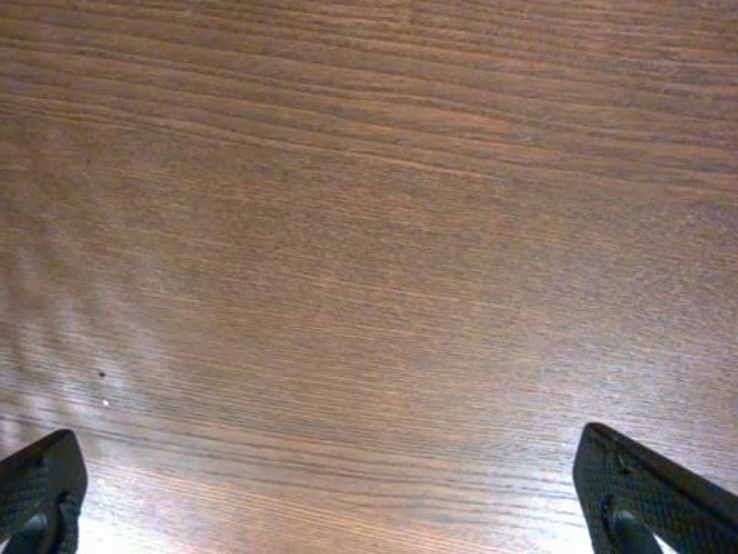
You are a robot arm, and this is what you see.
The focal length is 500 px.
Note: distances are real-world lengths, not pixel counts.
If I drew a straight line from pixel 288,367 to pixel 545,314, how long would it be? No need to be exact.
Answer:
Close to 12 centimetres.
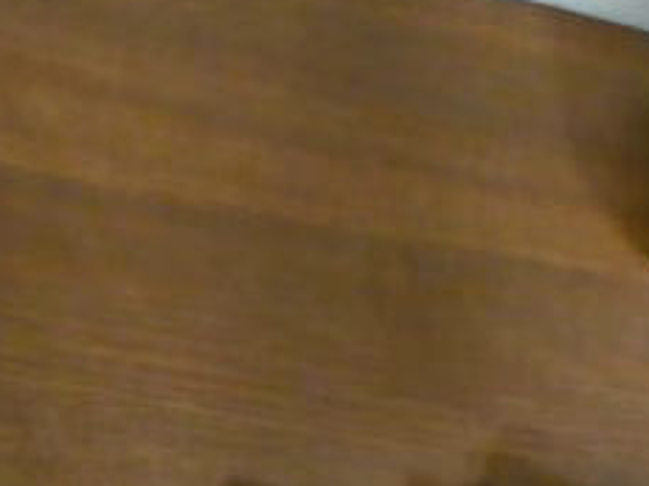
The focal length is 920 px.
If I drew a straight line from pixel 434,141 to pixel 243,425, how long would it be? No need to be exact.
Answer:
Close to 18 centimetres.
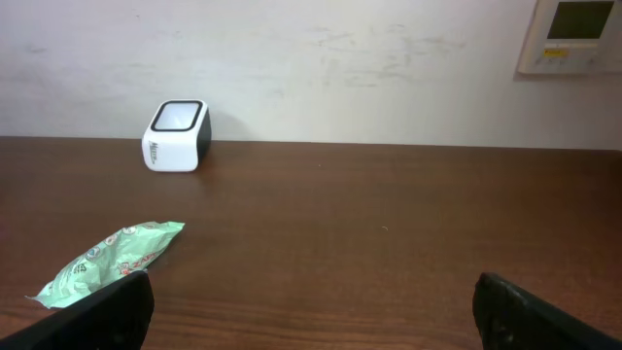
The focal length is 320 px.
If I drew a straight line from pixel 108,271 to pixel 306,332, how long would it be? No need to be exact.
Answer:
Close to 20 centimetres.
